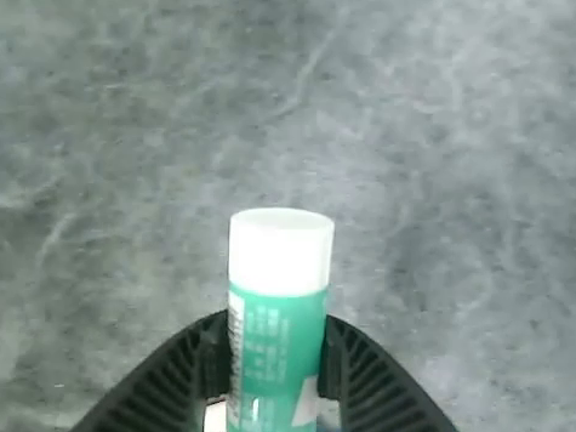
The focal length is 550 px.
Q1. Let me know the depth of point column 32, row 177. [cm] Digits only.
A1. 19.4

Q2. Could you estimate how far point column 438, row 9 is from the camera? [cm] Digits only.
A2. 18.9

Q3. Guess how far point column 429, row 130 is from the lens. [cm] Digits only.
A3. 19.1

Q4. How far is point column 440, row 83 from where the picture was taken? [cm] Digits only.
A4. 19.0

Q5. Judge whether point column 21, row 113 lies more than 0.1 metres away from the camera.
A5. Yes

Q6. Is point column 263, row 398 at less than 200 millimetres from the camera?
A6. Yes

